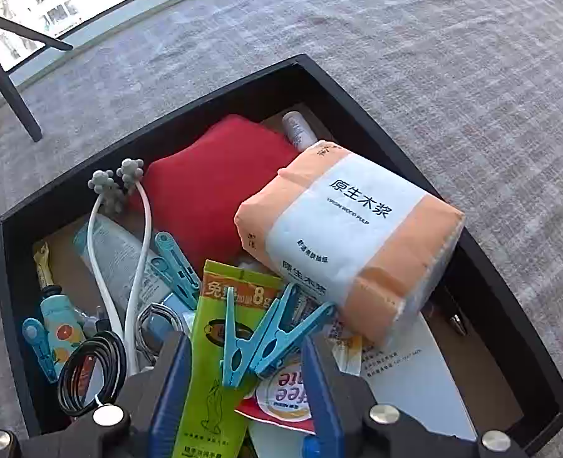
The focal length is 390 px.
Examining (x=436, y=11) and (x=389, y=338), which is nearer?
(x=389, y=338)

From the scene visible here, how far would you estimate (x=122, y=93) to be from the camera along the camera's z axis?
39.8 cm

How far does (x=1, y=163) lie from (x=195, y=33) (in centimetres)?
29.4

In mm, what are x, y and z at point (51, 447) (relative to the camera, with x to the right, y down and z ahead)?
(-49, 47, 63)

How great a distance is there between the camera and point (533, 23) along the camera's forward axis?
41.3cm

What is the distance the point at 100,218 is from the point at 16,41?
0.369 metres

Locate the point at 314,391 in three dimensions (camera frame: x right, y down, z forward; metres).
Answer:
(0.009, 0.043, 0.095)

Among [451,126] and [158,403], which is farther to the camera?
[451,126]

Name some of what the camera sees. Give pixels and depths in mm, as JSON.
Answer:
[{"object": "green sachet", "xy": [205, 415], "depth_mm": 192}]

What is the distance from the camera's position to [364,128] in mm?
275

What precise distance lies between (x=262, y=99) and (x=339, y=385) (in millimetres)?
287

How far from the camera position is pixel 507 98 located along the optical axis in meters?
0.344

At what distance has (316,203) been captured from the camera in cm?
21.3

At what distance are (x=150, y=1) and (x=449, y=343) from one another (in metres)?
0.562

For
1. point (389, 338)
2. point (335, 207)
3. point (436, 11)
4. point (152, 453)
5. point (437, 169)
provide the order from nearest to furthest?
point (152, 453) < point (389, 338) < point (335, 207) < point (437, 169) < point (436, 11)

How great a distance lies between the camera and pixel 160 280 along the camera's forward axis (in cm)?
25.2

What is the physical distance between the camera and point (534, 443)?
170 mm

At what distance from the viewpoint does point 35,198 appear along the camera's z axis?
0.931 ft
